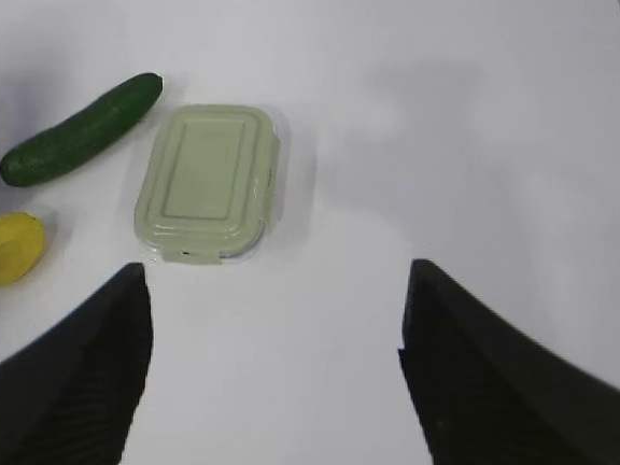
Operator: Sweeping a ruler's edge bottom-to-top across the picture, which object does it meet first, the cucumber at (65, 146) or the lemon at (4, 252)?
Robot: The lemon
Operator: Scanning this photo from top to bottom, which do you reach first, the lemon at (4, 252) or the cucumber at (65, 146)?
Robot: The cucumber
